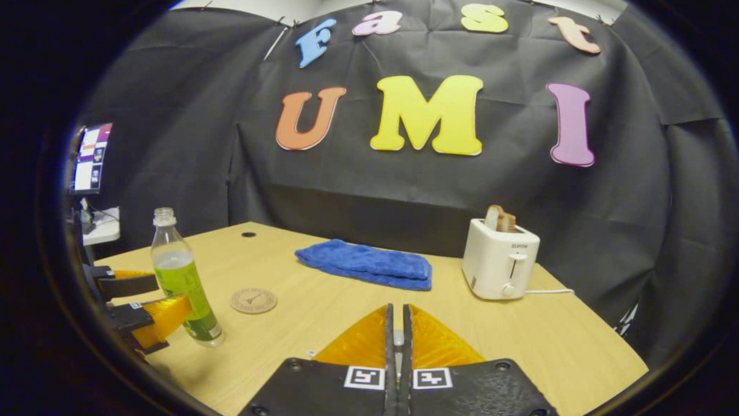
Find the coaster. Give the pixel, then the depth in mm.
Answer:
[253, 300], 363 mm

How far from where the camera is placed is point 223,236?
0.689 metres

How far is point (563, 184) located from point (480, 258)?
375 millimetres

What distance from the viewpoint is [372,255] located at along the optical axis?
616 mm

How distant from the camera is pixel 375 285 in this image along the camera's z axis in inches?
19.57

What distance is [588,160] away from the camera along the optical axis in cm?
40.0

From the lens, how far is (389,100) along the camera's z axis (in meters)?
0.680

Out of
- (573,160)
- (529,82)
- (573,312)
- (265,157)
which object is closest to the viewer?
(573,312)

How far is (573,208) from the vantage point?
0.462 metres

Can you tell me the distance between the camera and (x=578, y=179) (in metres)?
0.436

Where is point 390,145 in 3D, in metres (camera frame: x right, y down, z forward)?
(0.064, -0.225, 0.696)

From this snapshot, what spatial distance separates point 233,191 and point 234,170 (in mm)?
109

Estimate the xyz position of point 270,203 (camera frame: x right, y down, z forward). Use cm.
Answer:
(-42.9, -2.2, 90.3)

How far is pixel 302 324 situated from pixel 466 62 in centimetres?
91.1

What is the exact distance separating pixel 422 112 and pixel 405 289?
1.909 feet

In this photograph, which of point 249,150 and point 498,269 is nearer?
point 498,269

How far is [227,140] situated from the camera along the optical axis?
0.869 metres

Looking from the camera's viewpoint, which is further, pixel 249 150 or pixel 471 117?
pixel 249 150
